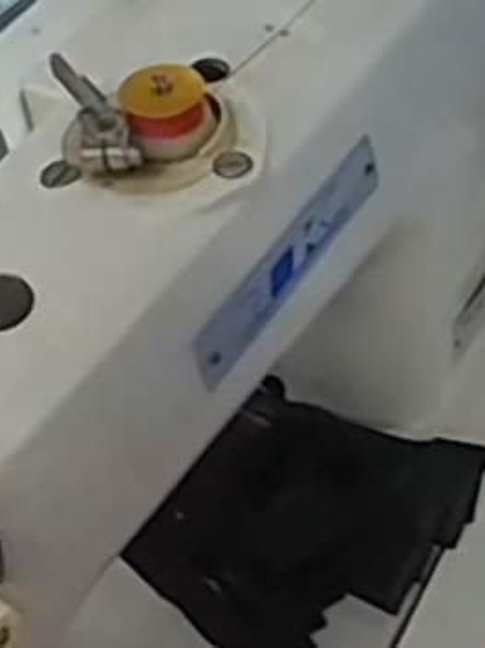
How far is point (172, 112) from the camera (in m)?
0.345
